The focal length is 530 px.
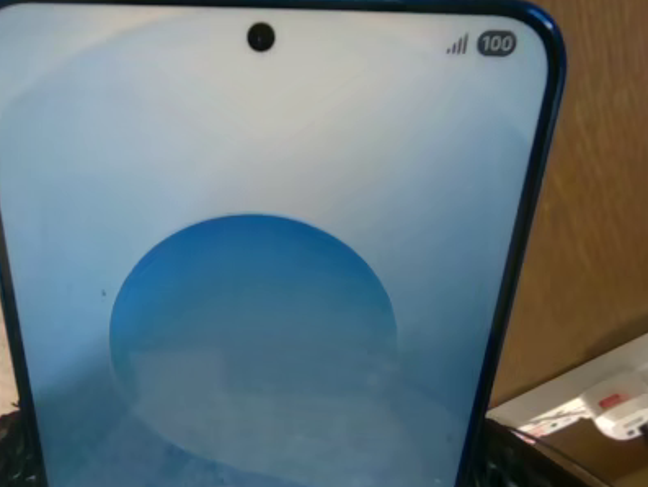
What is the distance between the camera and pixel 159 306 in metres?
0.08

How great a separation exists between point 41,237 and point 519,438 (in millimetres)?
80

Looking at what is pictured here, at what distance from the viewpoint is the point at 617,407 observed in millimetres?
460

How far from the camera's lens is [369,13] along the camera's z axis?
65mm

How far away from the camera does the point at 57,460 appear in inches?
3.27

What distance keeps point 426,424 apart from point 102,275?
56 mm

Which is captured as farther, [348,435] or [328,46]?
[348,435]

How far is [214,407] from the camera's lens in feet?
0.27

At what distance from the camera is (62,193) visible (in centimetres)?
6.9

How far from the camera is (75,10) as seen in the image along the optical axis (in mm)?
62

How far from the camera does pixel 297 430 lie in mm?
86

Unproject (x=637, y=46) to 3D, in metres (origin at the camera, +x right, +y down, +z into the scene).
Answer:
(0.151, -0.096, 0.278)

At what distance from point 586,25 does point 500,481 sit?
0.789ft

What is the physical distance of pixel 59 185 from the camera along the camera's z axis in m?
0.07

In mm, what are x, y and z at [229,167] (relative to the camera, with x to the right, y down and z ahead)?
(-13, -10, 70)

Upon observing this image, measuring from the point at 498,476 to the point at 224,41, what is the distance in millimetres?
78

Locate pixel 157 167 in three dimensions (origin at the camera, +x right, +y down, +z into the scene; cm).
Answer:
(-2.2, -1.0, 6.9)

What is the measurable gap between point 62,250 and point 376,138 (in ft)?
0.15
